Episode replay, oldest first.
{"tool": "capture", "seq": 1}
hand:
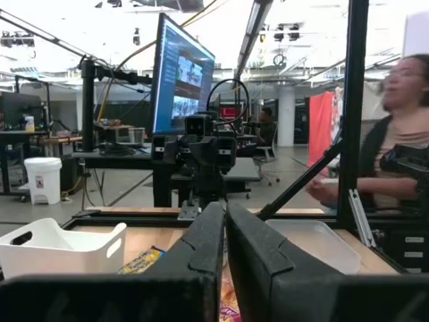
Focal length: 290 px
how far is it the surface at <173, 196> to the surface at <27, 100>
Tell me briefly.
Approximately 4.0 m.
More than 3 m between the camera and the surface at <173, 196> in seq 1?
nope
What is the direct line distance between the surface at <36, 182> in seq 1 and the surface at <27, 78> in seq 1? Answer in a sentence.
It comes to 2.1 m.
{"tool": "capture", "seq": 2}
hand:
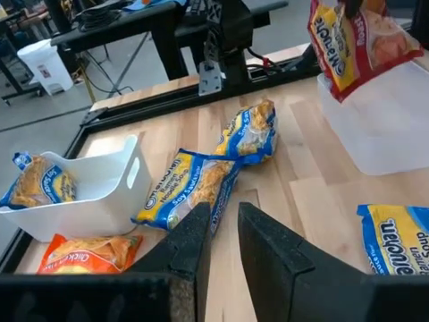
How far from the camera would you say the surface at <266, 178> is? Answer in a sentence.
The depth is 0.4 m.
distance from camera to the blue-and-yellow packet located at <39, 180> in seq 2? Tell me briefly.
Somewhere near 0.4 m.
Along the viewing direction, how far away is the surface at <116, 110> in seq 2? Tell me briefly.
Somewhere near 0.7 m.
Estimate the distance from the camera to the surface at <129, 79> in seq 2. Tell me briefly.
Estimated at 3.3 m.
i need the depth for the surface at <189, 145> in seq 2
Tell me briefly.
0.5 m.
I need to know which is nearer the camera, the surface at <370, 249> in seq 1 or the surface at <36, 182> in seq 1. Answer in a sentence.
The surface at <370, 249> in seq 1 is nearer.
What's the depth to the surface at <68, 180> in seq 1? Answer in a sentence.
It's roughly 3.9 m from the lens.
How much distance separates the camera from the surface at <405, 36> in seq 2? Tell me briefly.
About 0.3 m from the camera.
